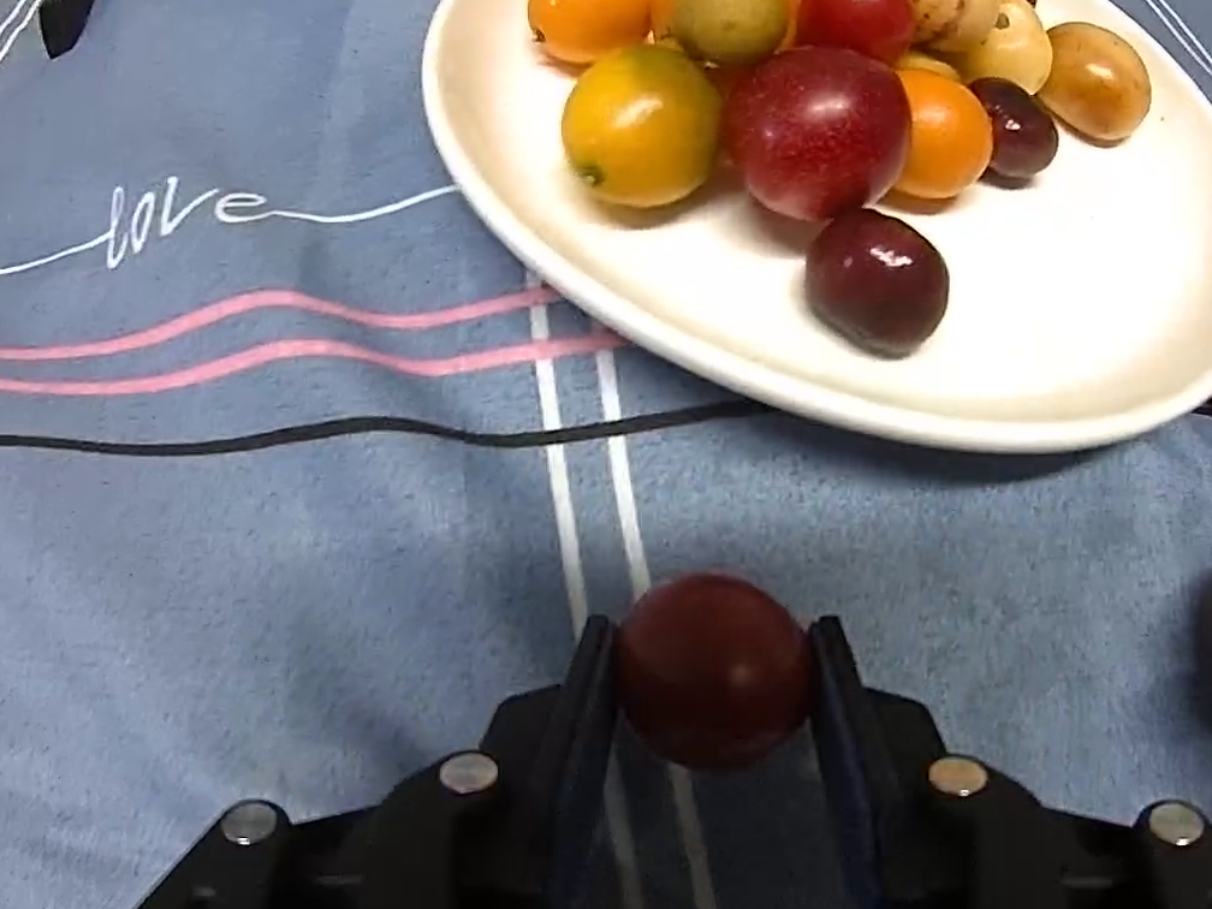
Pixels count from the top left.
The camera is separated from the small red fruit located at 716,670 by ten centimetres.
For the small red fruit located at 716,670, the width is three centimetres.
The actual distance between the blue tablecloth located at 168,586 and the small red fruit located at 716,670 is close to twelve centimetres.
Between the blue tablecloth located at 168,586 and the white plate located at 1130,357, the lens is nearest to the blue tablecloth.
